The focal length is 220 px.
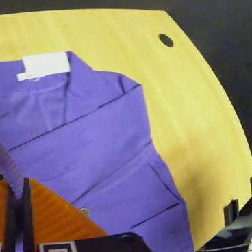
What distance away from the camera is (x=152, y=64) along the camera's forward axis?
58.1cm

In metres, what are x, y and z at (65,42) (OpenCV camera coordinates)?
(-0.131, -0.220, 0.464)

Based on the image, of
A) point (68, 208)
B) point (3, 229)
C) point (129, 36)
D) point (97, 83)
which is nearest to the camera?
point (3, 229)

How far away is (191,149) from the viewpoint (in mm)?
536

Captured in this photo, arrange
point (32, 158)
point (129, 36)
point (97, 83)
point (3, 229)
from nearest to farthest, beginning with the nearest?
point (3, 229) < point (32, 158) < point (97, 83) < point (129, 36)

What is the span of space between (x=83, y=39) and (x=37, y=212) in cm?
48.8

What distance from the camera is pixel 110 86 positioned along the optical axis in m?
0.46

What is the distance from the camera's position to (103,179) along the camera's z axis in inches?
14.95

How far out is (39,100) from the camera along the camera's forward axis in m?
0.39

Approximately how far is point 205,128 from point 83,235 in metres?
0.56

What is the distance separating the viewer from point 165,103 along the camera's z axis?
54.7 centimetres

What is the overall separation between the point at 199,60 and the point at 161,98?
0.30 m

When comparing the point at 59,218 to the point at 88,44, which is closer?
the point at 59,218

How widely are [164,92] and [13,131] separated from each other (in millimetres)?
384

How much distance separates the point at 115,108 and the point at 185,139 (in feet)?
0.71

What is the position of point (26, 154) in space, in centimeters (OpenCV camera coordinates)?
(-15.7, 5.6, 32.7)

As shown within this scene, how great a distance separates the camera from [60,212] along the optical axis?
104 mm

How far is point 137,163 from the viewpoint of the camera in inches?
16.50

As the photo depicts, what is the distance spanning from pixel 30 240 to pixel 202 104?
0.62 metres

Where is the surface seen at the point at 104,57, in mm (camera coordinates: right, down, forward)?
(-44, -184, 503)

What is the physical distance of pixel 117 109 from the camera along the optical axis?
44.4cm

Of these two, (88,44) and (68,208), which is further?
(88,44)

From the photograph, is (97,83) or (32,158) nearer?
(32,158)
